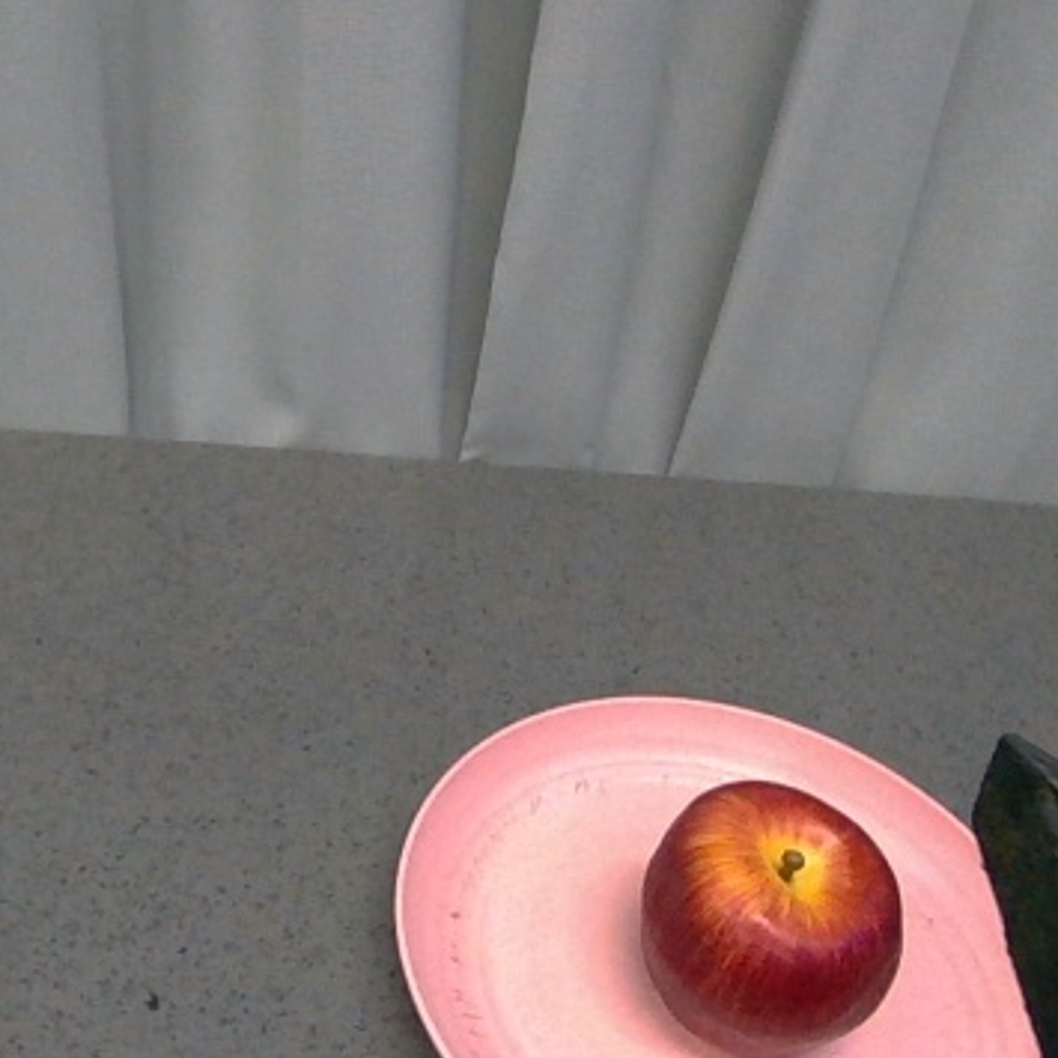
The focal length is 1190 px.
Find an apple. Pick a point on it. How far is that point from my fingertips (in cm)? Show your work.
Where the fingertips would meet: pixel (482, 771), depth ≈ 10.2 cm
Apple: pixel (770, 895), depth ≈ 35.9 cm
Ahead = object depth − fingertip depth = 35.9 − 10.2 = 25.7 cm
Right of the fingertips ≈ 11.4 cm
Down from the fingertips ≈ 8.5 cm
Total distance = √(ahead² + right² + down²) = √(25.7² + 11.4² + 8.5²) = 29.4 cm
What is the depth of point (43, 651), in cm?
55.3
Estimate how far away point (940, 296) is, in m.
0.663
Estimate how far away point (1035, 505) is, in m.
0.727
